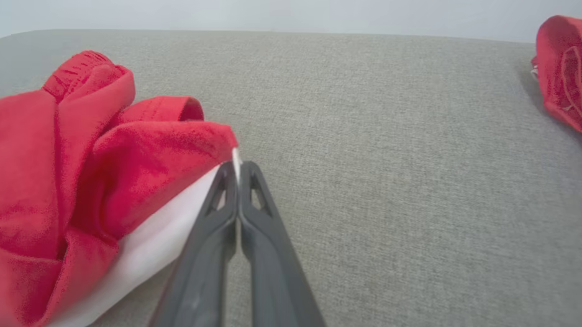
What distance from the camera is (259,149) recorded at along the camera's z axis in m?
0.194

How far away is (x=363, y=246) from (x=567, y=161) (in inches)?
5.13

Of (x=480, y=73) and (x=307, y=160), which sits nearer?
(x=307, y=160)

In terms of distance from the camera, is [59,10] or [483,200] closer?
[483,200]

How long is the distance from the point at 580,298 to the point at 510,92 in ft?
0.480

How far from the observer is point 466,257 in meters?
0.148

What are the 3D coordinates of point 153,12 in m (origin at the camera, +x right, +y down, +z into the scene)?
(-0.255, -0.281, 0.518)

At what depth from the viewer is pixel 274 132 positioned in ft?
0.669

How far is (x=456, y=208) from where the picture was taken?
6.49 inches

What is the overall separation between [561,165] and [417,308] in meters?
0.122

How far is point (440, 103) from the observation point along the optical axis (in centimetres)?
22.2

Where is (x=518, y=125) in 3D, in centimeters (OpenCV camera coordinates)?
(14.2, -2.5, 20.6)

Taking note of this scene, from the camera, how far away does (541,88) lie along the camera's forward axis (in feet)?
0.706

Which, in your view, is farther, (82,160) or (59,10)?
(59,10)

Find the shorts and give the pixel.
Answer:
(20, 196)

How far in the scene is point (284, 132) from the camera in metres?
0.204

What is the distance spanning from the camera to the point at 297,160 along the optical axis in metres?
0.187

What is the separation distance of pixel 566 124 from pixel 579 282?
0.111 metres
